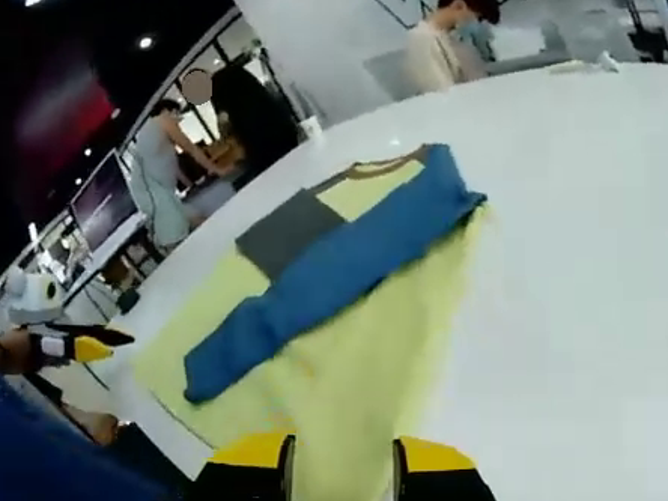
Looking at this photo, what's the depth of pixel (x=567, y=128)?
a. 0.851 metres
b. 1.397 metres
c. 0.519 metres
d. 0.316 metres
d
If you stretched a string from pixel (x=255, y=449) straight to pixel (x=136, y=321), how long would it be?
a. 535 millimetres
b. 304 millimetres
a
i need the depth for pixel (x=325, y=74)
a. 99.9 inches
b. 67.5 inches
a
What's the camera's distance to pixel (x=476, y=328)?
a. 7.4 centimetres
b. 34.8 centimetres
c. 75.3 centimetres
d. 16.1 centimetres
d
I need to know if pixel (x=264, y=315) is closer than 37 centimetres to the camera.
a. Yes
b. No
a
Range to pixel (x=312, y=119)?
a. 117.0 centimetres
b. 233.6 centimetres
a
